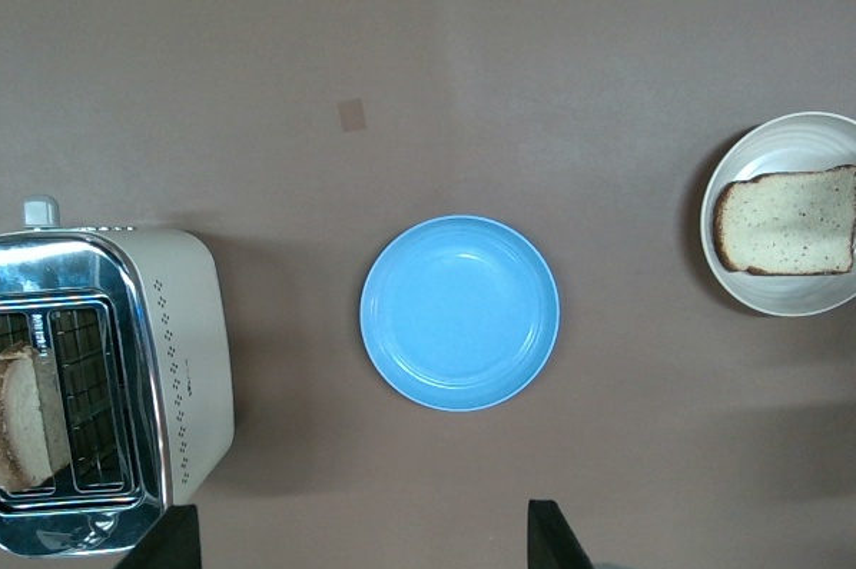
Operator: Compute the distance from the fingertips to the blue plate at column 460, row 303.
Robot: 0.416m.
Operator: To center the toaster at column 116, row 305 on the gripper's axis, what sideways and vertical motion is required?
Robot: Left by 0.196m and up by 0.040m.
Operator: The toaster — how far ahead of the fingertips along the approach axis?
Robot: 0.236m.
